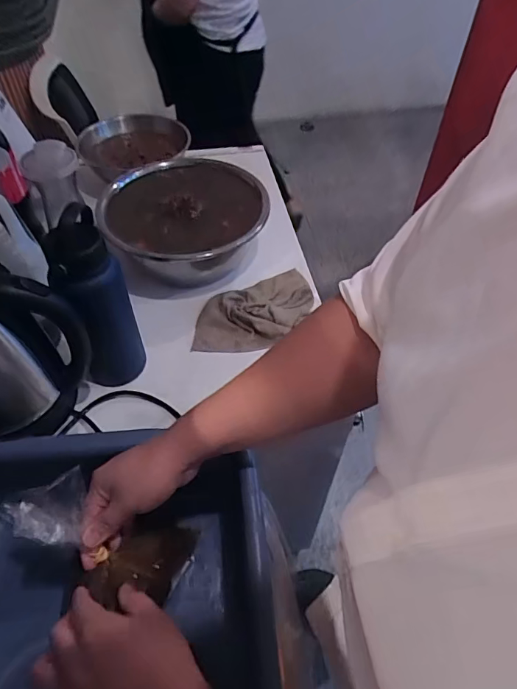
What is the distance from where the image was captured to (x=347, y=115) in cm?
261.3

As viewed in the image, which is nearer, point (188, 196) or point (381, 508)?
point (381, 508)

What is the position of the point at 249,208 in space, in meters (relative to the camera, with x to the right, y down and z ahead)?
(-0.015, -0.228, 0.782)

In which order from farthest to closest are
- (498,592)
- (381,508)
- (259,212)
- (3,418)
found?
(259,212), (3,418), (381,508), (498,592)

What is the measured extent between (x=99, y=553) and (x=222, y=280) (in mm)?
471

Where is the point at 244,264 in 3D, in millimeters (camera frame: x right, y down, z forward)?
(-25, -144, 840)

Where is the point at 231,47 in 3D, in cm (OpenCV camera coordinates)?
(-8.6, -94.6, 148.4)

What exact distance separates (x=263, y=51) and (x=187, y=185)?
3.784 ft

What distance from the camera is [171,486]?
1.506 feet

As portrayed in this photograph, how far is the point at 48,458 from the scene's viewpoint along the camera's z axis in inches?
20.63

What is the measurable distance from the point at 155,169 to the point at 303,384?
0.61 m

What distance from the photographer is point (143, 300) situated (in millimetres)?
796

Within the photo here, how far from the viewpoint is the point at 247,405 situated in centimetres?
43.6

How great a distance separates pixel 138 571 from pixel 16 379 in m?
0.28

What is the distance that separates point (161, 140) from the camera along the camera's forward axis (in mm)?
1019

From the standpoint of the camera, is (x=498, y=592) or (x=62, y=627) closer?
(x=498, y=592)

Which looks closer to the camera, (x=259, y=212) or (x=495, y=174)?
(x=495, y=174)

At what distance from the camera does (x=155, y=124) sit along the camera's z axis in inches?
39.53

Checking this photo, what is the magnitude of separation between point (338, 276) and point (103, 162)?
152.2 cm

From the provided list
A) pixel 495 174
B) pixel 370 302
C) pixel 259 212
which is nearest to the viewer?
pixel 495 174

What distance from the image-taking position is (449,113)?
164.5 cm

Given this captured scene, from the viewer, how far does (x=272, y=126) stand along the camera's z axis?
2588 mm

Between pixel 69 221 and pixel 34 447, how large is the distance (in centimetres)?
25.5
